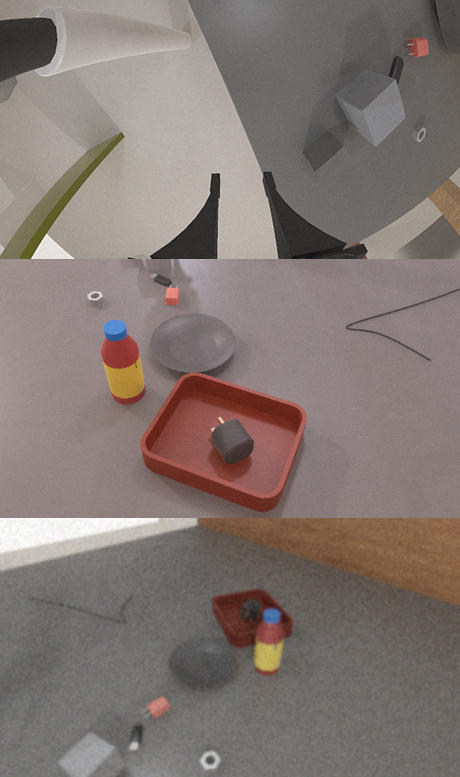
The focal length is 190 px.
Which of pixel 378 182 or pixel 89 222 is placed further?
pixel 89 222

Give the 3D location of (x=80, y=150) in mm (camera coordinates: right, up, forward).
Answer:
(-1174, -164, 1176)

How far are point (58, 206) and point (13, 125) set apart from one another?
67.62 inches

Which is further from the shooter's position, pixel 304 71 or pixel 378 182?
pixel 378 182

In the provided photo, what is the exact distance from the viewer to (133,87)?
39.21 inches

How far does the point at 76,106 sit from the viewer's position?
3.367 ft

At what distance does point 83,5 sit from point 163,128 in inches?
38.32

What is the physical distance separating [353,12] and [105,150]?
115.6cm

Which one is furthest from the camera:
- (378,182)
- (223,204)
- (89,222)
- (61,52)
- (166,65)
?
(89,222)

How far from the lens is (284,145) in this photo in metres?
0.217

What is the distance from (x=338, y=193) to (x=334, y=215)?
6.0 centimetres

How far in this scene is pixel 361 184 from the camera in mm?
254

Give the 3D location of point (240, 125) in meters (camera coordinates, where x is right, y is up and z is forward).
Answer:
(0.060, 0.019, 1.111)

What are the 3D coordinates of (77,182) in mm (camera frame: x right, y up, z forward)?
(-696, -238, 651)

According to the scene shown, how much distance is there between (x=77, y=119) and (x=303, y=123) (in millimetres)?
1467

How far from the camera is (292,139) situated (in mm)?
214

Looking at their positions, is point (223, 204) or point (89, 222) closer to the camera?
point (223, 204)

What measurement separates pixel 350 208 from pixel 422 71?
26.4cm

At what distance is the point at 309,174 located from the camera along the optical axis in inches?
9.39

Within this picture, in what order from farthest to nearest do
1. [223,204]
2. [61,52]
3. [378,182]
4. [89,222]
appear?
[89,222]
[223,204]
[378,182]
[61,52]

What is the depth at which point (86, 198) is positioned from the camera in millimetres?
1410

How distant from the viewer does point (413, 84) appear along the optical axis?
0.596 feet

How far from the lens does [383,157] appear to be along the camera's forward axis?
0.232 metres
